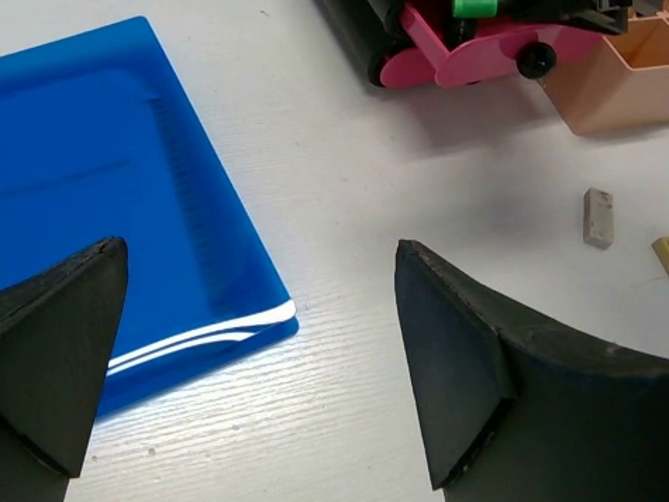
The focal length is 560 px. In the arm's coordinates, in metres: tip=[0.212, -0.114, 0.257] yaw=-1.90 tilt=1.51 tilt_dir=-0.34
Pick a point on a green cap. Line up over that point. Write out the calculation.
Green cap: at (472, 0)
Where the gripper would land: (212, 444)
Gap right in the picture: about 0.173 m
Gap up in the picture: about 0.298 m
Picture right, in the arm's axes = (cos(yaw), sin(yaw)) = (cos(-1.90), sin(-1.90)) = (-0.323, -0.946)
Picture up, in the arm's axes = (-sin(yaw), cos(yaw)) = (0.946, -0.323)
Move = gap right * picture right + gap up * picture up = 0.173 * (-0.323, -0.946) + 0.298 * (0.946, -0.323) = (0.226, -0.260) m
Target = tip + move = (0.212, -0.114) + (0.226, -0.260) = (0.438, -0.374) m
Length of the move = sqrt(0.226^2 + (-0.260)^2) = 0.344 m
Already lined up (within 0.02 m)? 0.344 >= 0.02, so no
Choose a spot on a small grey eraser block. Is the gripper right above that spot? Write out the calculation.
Small grey eraser block: at (596, 200)
Where the gripper would land: (212, 444)
Gap right in the picture: about 0.322 m
Gap up in the picture: about 0.204 m
Picture right, in the arm's axes = (cos(yaw), sin(yaw)) = (cos(-1.90), sin(-1.90)) = (-0.323, -0.946)
Picture up, in the arm's axes = (-sin(yaw), cos(yaw)) = (0.946, -0.323)
Move = gap right * picture right + gap up * picture up = 0.322 * (-0.323, -0.946) + 0.204 * (0.946, -0.323) = (0.089, -0.371) m
Target = tip + move = (0.212, -0.114) + (0.089, -0.371) = (0.301, -0.485) m
Length of the move = sqrt(0.089^2 + (-0.371)^2) = 0.382 m
Lined up (within 0.02 m)? 0.382 >= 0.02, so no
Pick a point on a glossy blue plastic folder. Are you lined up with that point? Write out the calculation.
Glossy blue plastic folder: at (27, 155)
Where the gripper would land: (212, 444)
Gap right in the picture: about -0.161 m
Gap up in the picture: about 0.202 m
Picture right, in the arm's axes = (cos(yaw), sin(yaw)) = (cos(-1.90), sin(-1.90)) = (-0.323, -0.946)
Picture up, in the arm's axes = (-sin(yaw), cos(yaw)) = (0.946, -0.323)
Move = gap right * picture right + gap up * picture up = -0.161 * (-0.323, -0.946) + 0.202 * (0.946, -0.323) = (0.243, 0.087) m
Target = tip + move = (0.212, -0.114) + (0.243, 0.087) = (0.455, -0.027) m
Length of the move = sqrt(0.243^2 + 0.087^2) = 0.258 m
Lined up (within 0.02 m)? 0.258 >= 0.02, so no
